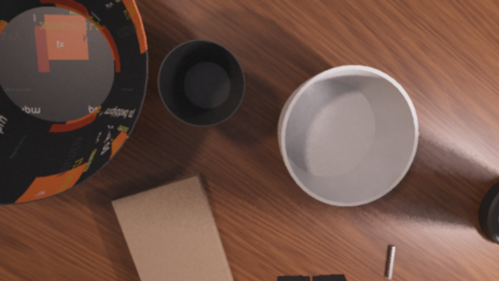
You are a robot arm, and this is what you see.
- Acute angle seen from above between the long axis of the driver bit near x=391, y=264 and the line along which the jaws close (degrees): 85
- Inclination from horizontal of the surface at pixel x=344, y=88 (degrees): 1
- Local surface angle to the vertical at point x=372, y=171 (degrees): 7
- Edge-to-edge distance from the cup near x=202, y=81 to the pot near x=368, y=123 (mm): 43
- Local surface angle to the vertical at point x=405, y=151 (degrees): 3
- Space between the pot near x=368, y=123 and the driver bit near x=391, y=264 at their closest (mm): 107
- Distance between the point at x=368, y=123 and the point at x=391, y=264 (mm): 177
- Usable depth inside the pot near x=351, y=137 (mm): 77
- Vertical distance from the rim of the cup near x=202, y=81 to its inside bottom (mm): 96
